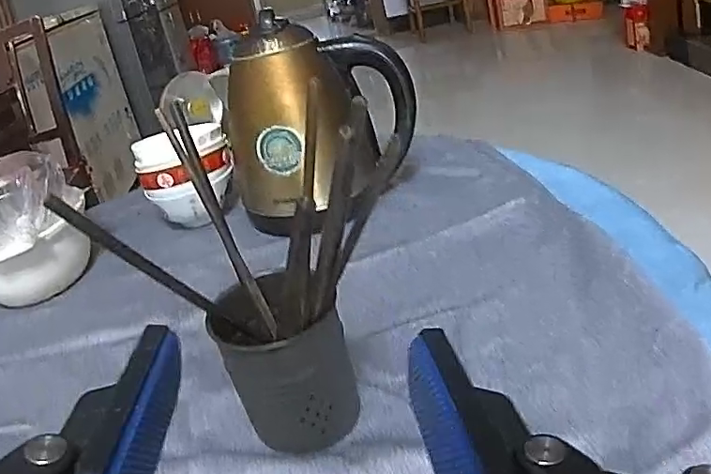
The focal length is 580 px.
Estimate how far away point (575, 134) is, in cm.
210.1
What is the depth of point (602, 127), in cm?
209.9
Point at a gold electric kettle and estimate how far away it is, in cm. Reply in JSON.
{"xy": [280, 56], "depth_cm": 58.4}
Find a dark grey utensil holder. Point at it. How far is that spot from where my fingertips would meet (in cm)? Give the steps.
Where the fingertips would meet: at (292, 345), depth ≈ 12.9 cm
Dark grey utensil holder: at (296, 387), depth ≈ 32.7 cm
Forward = object depth - fingertip depth = 32.7 - 12.9 = 19.8 cm
Right of the fingertips ≈ 0.4 cm
Down from the fingertips ≈ 8.2 cm
Straight-line distance = √(forward² + right² + down²) = √(19.8² + 0.4² + 8.2²) = 21.4 cm
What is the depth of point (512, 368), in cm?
37.2
